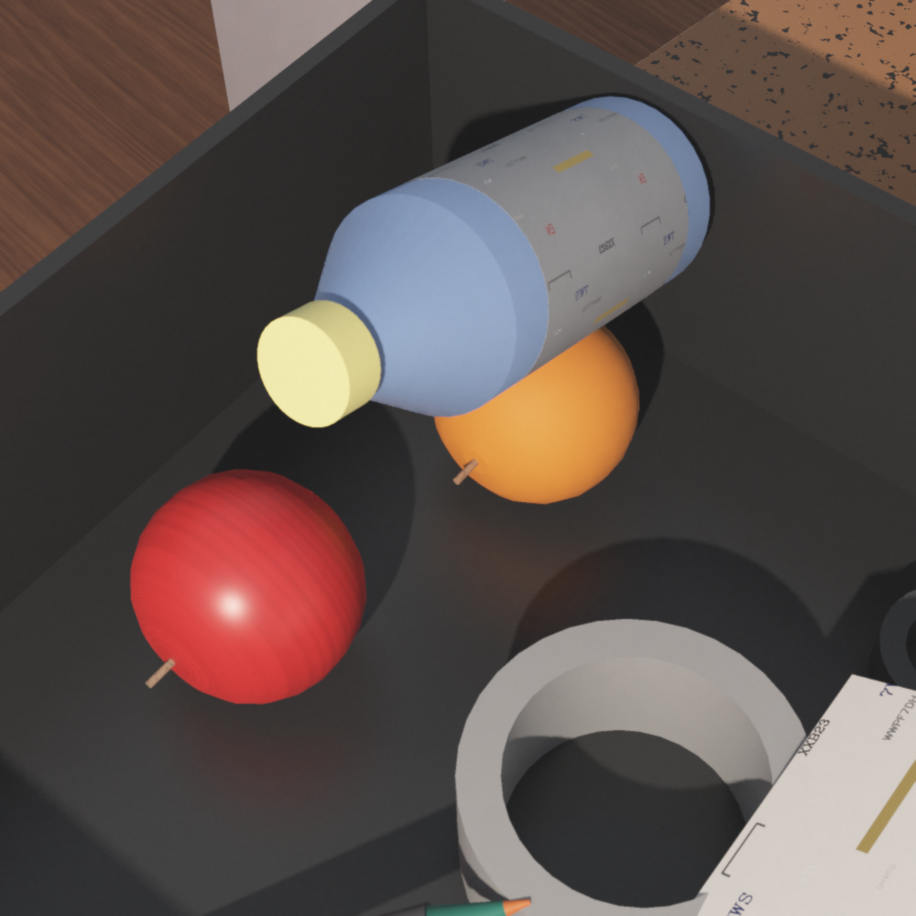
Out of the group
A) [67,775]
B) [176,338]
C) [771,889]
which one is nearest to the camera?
[771,889]

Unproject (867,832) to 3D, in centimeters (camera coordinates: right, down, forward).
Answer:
(10.6, 9.7, 41.9)

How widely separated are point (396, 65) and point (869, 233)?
177 millimetres

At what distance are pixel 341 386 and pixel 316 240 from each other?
0.188 metres

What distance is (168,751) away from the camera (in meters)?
0.513

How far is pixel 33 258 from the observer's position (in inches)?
73.95

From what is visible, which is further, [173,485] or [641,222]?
[173,485]

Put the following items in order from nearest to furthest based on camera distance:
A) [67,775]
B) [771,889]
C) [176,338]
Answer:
[771,889]
[67,775]
[176,338]

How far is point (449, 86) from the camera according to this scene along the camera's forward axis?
0.583 m

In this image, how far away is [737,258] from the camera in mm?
543

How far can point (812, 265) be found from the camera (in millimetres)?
521

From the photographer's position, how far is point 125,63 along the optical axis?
2075mm

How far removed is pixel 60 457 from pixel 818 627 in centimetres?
25.5

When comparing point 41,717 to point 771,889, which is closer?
point 771,889

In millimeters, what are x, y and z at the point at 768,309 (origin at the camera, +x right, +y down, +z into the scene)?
(105, -51, 550)

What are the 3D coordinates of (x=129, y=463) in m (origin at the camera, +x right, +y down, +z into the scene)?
(-0.114, 0.002, 0.560)

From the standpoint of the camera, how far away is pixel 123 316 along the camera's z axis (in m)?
0.513

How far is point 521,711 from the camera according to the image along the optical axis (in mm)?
467

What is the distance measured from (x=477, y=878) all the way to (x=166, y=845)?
0.340 ft

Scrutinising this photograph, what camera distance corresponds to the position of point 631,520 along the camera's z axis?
56.1 centimetres

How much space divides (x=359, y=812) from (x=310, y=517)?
0.308 feet

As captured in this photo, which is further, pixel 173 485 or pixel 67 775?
pixel 173 485

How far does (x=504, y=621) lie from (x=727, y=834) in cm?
10.1
